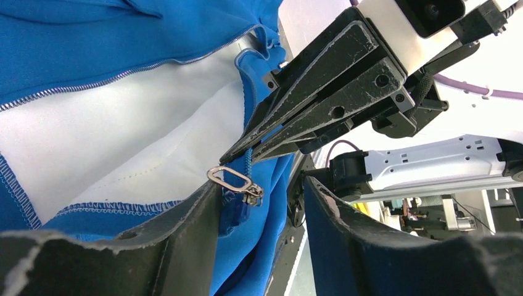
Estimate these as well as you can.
Question: How far are the tips of the gripper jaws from the zipper slider at <251, 190>?
Answer: 0.8 centimetres

